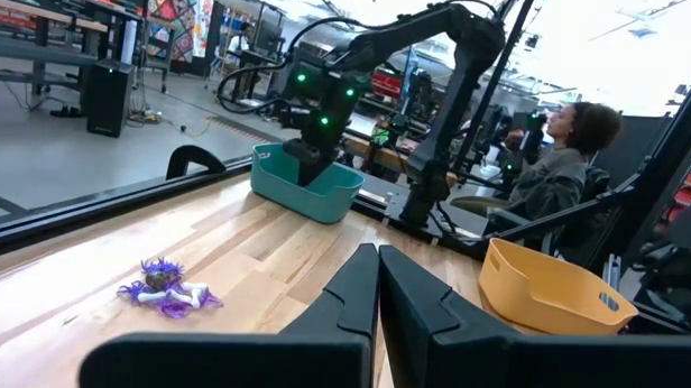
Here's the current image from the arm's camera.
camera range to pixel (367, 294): 7.1 cm.
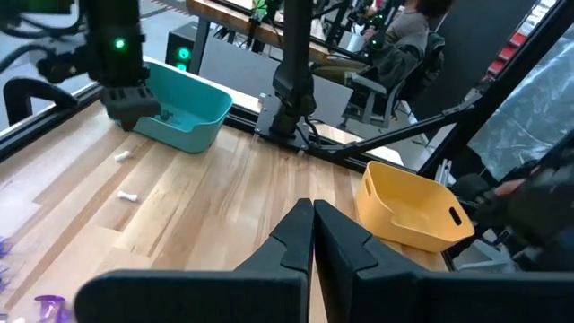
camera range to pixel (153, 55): 268.1 cm.
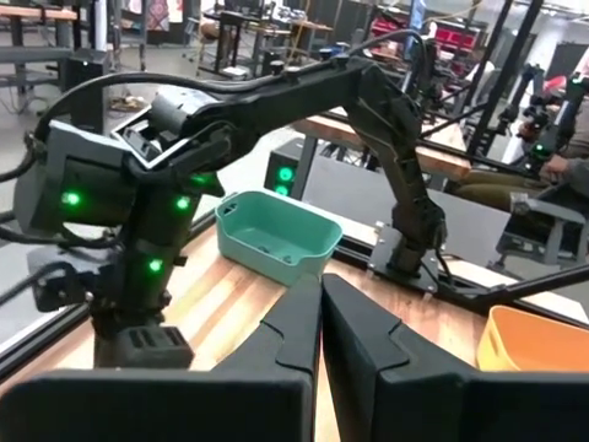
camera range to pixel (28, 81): 329.5 cm.
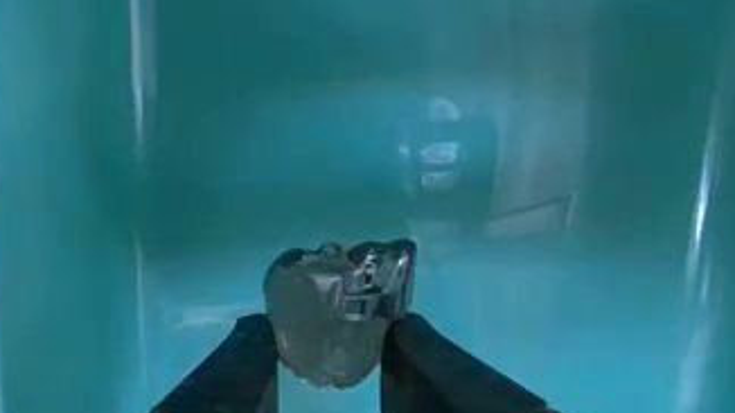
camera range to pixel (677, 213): 14.7 cm.
